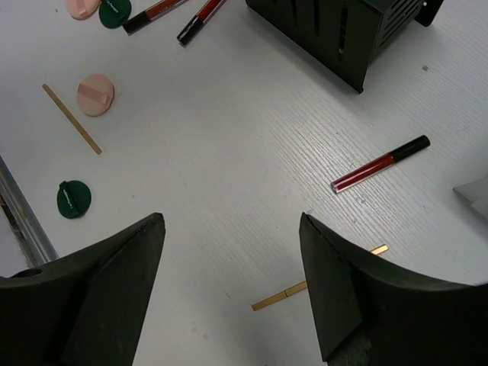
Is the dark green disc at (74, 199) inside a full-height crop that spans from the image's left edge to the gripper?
Yes
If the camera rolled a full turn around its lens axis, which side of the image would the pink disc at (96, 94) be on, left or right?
Left
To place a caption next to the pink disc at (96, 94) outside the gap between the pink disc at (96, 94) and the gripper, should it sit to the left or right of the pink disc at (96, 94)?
Left
